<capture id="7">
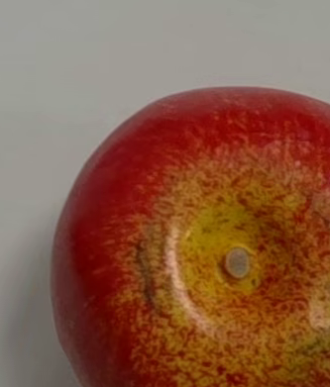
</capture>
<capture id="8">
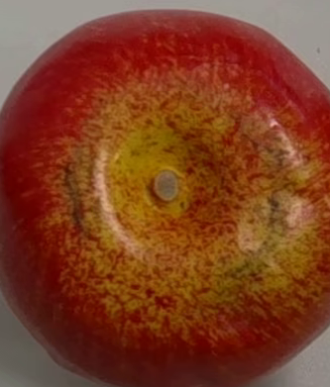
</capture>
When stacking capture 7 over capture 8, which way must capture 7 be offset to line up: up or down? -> up
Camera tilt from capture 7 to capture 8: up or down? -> down
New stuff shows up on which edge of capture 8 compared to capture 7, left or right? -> right
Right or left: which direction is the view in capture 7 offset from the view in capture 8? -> left
